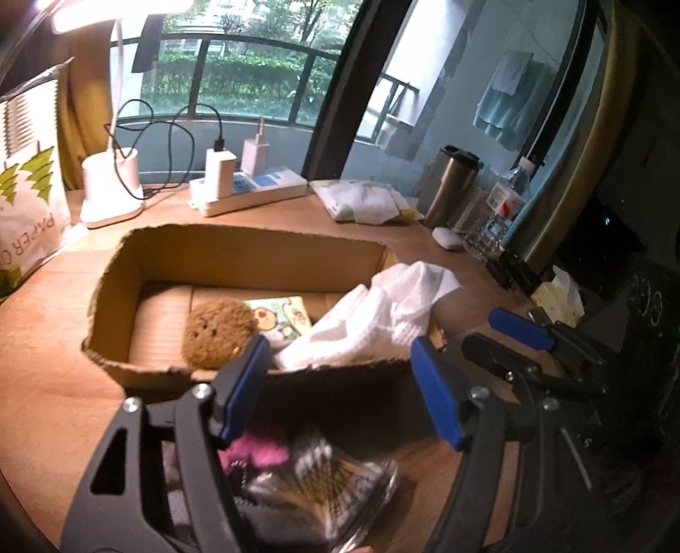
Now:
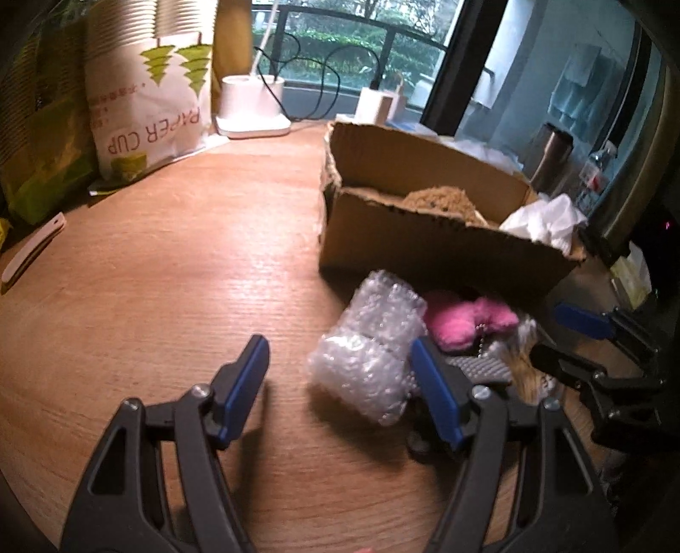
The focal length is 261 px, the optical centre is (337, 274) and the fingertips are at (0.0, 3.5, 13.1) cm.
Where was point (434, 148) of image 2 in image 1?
[239, 235]
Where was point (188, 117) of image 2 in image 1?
[44, 223]
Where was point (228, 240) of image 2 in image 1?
[68, 359]
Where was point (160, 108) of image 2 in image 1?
[18, 225]
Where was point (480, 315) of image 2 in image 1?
[236, 453]
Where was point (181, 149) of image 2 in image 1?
[47, 250]
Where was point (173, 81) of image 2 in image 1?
[23, 196]
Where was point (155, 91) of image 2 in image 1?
[11, 211]
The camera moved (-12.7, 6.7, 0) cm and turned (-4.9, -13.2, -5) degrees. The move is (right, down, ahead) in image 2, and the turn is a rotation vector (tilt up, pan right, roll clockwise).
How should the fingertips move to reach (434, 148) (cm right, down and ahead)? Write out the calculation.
Same point in image 1: (239, 235)
Lens distortion: too large to triangulate
Depth by eye ≈ 22.9 cm
Right of the camera ≈ 9.8 cm
Down from the camera ≈ -12.7 cm
Offset = (right, down, depth) - fingertips = (9.8, -12.7, 22.9) - (0.0, 3.5, 13.1) = (9.8, -16.2, 9.8) cm
If I closed now, would that point be between the fingertips? no
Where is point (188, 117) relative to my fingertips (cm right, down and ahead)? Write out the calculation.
Same point in image 1: (44, 223)
Lens distortion: too large to triangulate
Depth by eye ≈ 20.5 cm
Right of the camera ≈ -15.7 cm
Down from the camera ≈ -16.6 cm
Offset = (right, down, depth) - fingertips = (-15.7, -16.6, 20.5) - (0.0, 3.5, 13.1) = (-15.7, -20.1, 7.4) cm
If I closed now, would that point be between the fingertips? no
